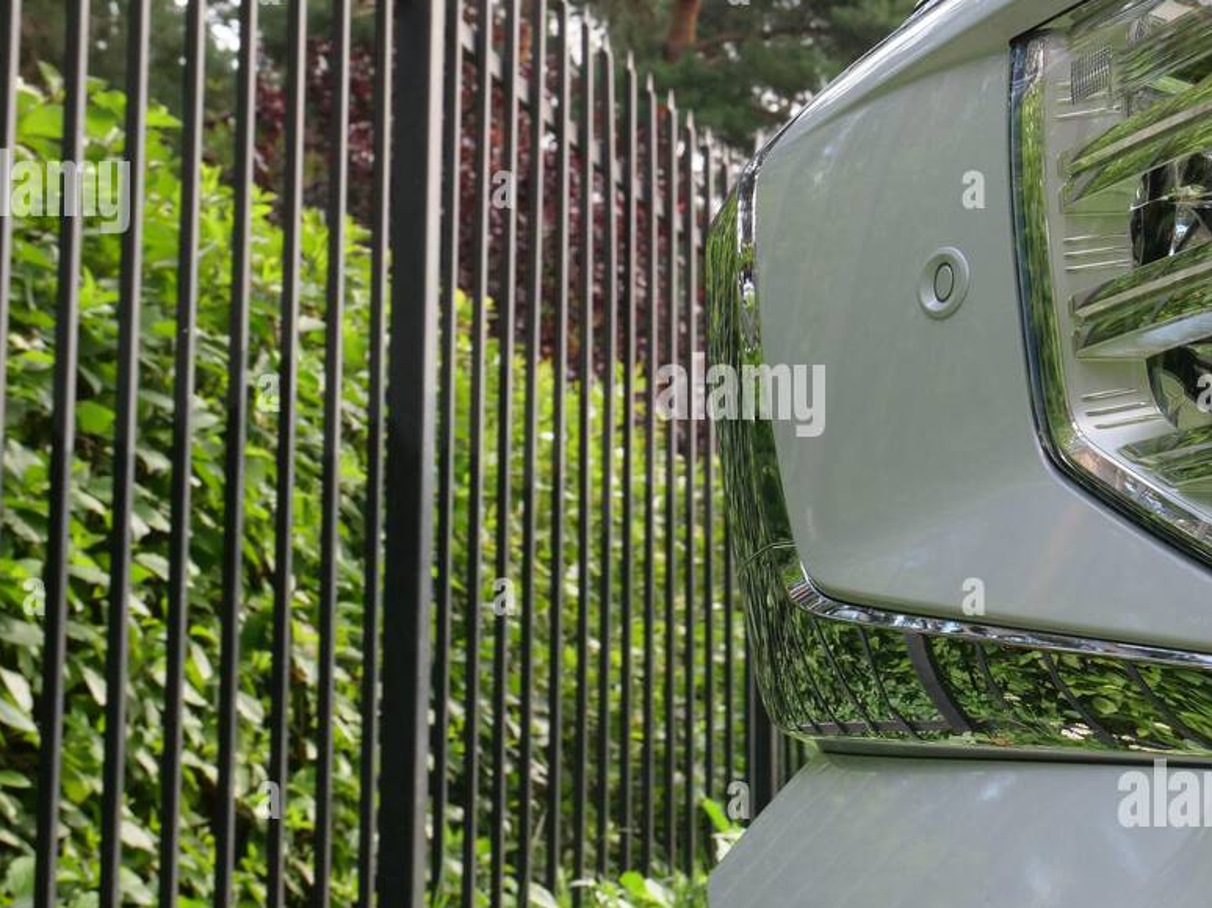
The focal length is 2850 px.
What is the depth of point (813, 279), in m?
1.94
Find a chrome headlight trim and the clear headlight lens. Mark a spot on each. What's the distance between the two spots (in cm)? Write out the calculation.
Chrome headlight trim: pixel (1051, 349), depth ~ 181.8 cm
Clear headlight lens: pixel (1162, 259), depth ~ 177.8 cm
Difference in the image plane ~ 8.6 cm
Depth difference = 181.8 - 177.8 = 4.0 cm
Total distance = sqrt(difference in the image plane**2 + depth difference**2) = sqrt(8.6**2 + 4.0**2) = 9.5 cm
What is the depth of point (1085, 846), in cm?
174.1
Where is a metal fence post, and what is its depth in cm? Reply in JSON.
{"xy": [415, 401], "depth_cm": 334.1}
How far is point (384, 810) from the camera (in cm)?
330.6
